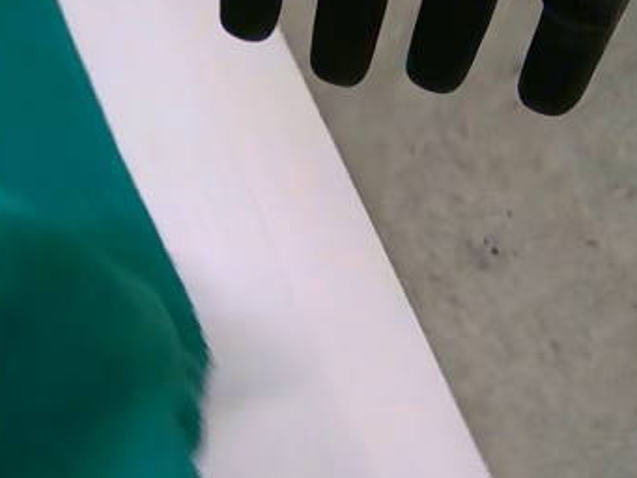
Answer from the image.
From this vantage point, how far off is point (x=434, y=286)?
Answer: About 58.9 centimetres.
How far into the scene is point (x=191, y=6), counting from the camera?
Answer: It's 53.1 centimetres away.
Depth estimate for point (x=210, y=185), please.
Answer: I'd say 43.9 centimetres.
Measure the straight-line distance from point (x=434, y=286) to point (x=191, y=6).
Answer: Straight line: 28.0 centimetres.
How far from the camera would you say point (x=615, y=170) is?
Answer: About 51.2 centimetres.
